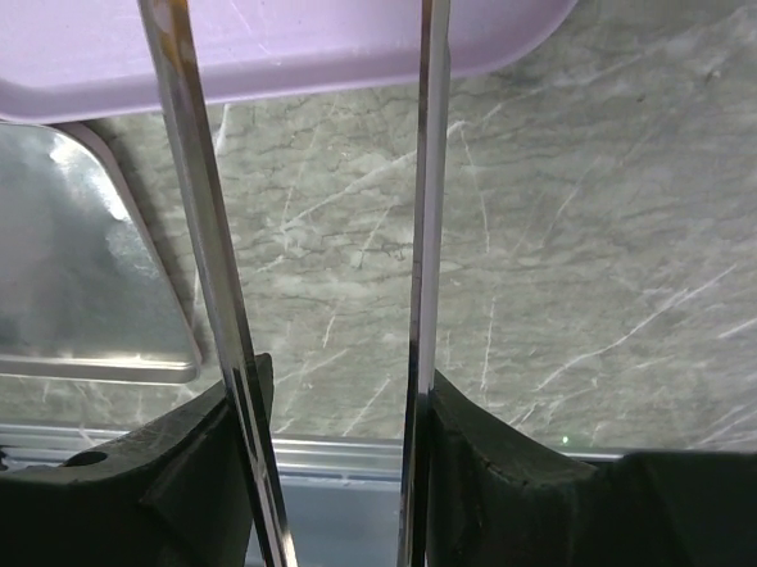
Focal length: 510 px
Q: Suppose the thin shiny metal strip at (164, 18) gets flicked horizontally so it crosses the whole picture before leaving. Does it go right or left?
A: right
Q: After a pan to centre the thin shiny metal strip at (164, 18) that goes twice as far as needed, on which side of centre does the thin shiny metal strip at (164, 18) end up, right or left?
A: right
